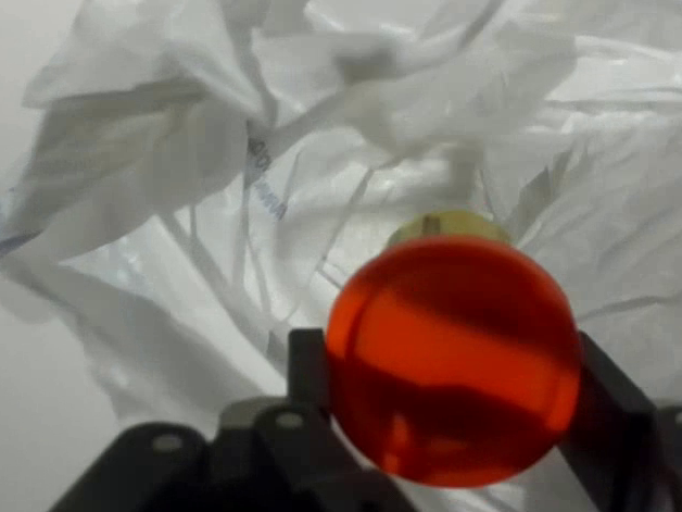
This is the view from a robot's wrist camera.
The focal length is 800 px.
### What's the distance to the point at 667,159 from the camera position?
0.23m

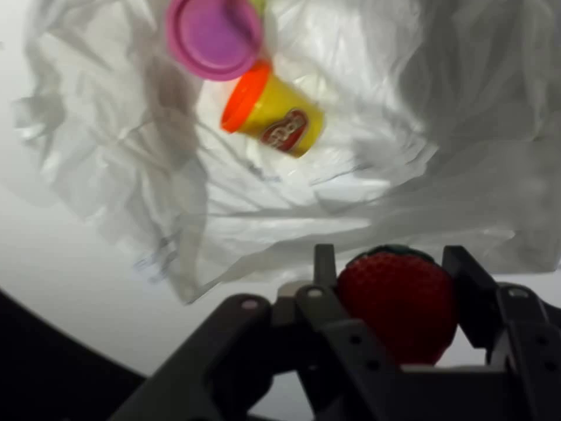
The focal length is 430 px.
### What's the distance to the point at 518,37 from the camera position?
0.25m

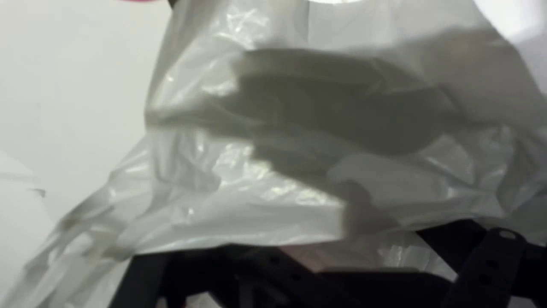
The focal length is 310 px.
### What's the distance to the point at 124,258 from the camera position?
0.11m

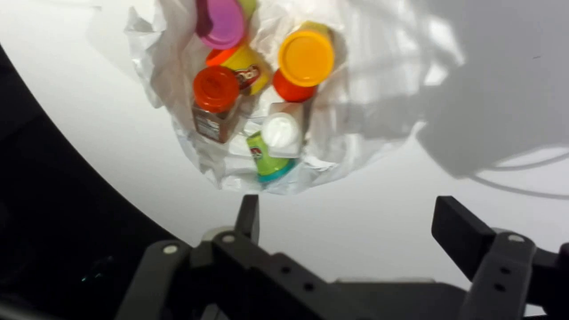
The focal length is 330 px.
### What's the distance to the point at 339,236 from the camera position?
0.53m

